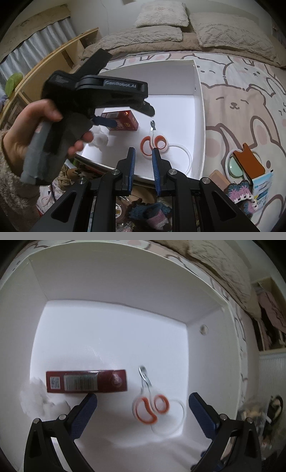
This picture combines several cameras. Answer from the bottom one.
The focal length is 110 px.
Tell me the distance from the viewpoint to the white box @ x=114, y=284. Answer in centimeters. Leave out the unit.
11.5
Could you check which is nearer to the camera, pixel x=192, y=319 or pixel x=81, y=400?
pixel x=81, y=400
Distance of pixel x=170, y=300 from the lens? Answer in centimeters. Leave out the unit.
14.7
nearer the camera? pixel x=227, y=328 or pixel x=164, y=357
pixel x=227, y=328
Let me know the depth of pixel x=92, y=322. Answer in centimeters. Leave out the unit.
15.2
From this vantage point, how far off is pixel x=233, y=342? Answer in centimeters. Leave out the unit.
12.4
